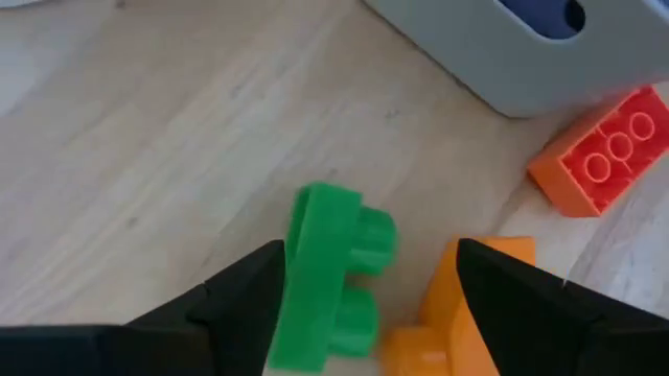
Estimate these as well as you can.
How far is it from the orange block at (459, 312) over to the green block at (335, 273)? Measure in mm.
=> 49 mm
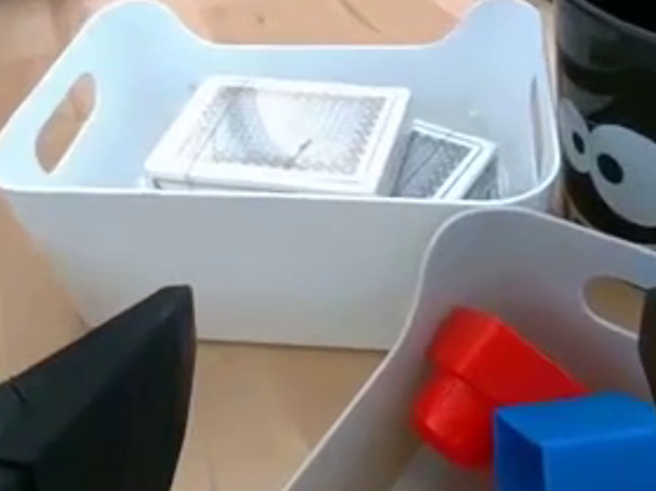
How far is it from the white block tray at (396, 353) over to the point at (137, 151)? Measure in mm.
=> 194 mm
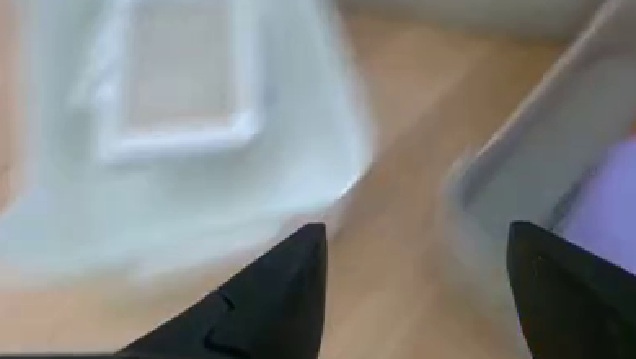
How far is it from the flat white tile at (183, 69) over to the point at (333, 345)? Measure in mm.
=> 142 mm
